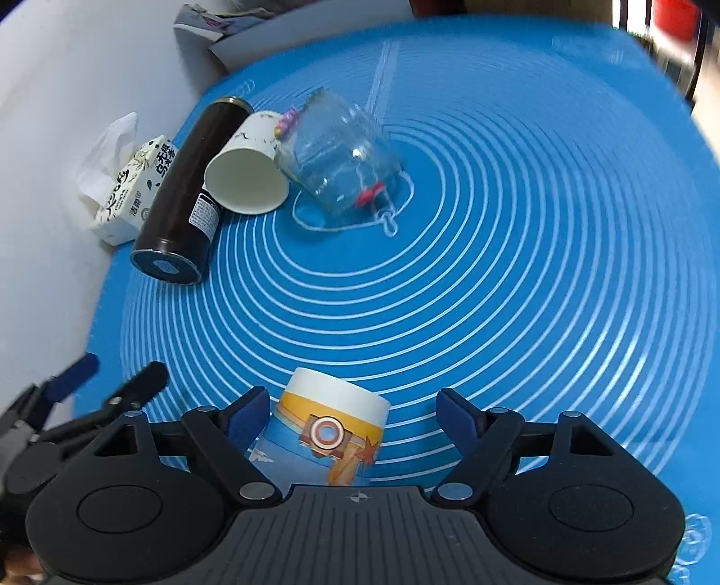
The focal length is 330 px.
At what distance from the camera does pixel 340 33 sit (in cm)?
37.0

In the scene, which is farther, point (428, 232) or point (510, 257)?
point (428, 232)

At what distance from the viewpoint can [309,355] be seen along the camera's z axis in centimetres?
20.9

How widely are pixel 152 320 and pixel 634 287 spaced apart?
38.6 cm

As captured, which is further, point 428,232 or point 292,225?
point 292,225

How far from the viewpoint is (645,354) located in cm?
13.7

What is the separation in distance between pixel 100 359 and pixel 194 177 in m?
0.236

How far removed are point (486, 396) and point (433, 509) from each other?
0.125 metres

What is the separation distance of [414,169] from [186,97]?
477 millimetres

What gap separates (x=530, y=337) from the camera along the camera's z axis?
0.167 m

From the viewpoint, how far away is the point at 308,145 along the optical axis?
0.608ft

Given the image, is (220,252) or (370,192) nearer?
(370,192)

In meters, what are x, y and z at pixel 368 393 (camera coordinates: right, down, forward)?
(0.004, 0.034, 0.144)

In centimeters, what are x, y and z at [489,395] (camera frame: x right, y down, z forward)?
(6.8, 4.3, 16.5)

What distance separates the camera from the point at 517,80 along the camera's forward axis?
23.2 centimetres

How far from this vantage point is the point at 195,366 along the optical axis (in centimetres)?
24.0

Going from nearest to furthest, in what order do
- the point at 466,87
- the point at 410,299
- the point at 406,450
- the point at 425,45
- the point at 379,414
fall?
the point at 379,414 < the point at 406,450 < the point at 410,299 < the point at 466,87 < the point at 425,45

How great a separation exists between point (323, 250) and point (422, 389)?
0.118 meters

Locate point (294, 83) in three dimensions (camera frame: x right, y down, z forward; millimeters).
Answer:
(-84, -296, 348)

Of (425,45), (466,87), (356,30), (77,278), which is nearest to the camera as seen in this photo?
(466,87)

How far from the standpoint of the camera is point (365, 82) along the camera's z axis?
0.297m

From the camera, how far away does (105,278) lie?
34.9cm

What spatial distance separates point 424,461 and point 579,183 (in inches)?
8.12
